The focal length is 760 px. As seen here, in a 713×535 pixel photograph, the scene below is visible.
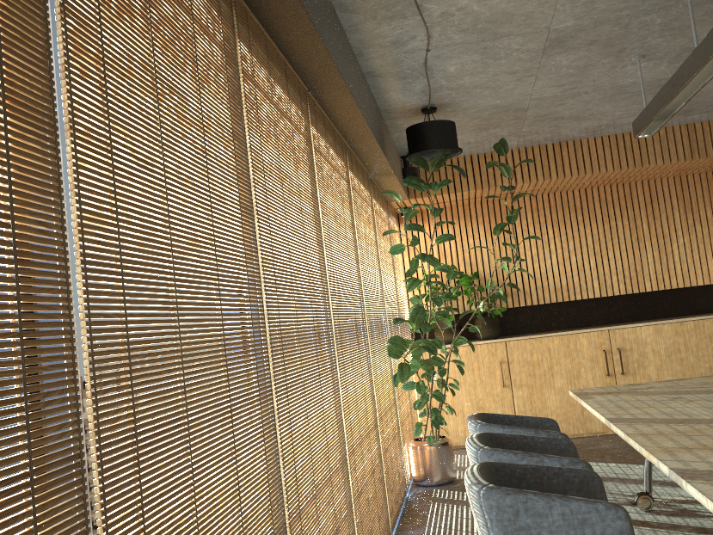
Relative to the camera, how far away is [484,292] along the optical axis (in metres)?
10.0

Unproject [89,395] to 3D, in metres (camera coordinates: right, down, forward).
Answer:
(-0.56, 0.27, 1.61)

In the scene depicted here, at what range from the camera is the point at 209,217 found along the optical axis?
8.23 feet

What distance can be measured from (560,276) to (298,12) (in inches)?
285

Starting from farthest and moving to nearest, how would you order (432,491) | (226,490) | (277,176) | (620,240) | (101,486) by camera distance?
(620,240)
(432,491)
(277,176)
(226,490)
(101,486)

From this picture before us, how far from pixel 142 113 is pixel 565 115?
20.7ft

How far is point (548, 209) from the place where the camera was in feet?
32.7

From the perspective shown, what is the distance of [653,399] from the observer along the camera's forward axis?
5.01 metres

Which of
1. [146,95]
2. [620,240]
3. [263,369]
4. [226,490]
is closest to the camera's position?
[146,95]

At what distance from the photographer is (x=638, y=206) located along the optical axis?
9805mm

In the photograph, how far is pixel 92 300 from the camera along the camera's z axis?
5.43 ft

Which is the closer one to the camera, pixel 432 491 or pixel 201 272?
pixel 201 272

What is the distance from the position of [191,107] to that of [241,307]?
73 cm

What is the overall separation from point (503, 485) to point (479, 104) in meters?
4.16

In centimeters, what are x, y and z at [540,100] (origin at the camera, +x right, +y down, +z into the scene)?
(169, -154, 697)

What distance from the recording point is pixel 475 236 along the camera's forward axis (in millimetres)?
10097

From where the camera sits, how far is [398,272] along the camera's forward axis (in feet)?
30.5

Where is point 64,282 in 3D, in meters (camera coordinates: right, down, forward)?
(-0.59, 0.03, 1.55)

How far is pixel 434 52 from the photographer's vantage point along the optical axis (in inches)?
212

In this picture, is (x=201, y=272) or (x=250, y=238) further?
(x=250, y=238)

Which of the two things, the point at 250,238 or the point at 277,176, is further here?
the point at 277,176

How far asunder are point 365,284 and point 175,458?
4.21 m

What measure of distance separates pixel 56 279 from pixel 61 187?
191 millimetres
